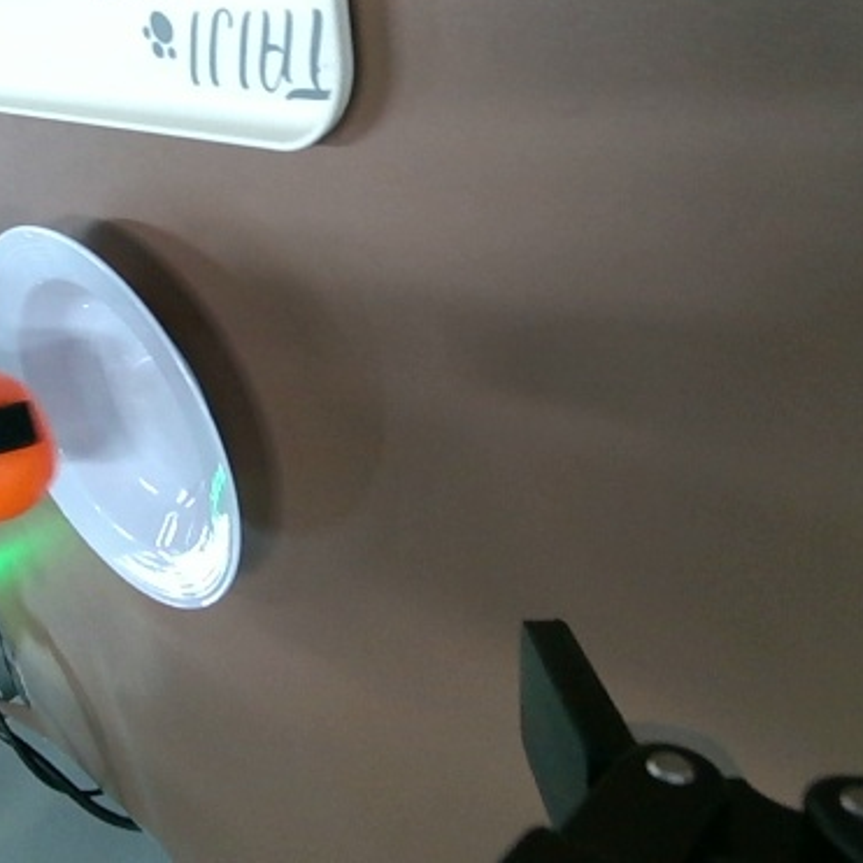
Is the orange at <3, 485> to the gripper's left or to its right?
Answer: left
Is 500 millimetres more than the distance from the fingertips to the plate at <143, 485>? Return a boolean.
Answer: true
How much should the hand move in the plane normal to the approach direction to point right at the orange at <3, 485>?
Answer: left: 15.4 centimetres / down: 7.1 centimetres
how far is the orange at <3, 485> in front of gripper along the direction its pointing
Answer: 31.2 centimetres
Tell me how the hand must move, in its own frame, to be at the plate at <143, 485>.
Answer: left: 8.5 centimetres / down: 8.0 centimetres / forward: 34.1 centimetres
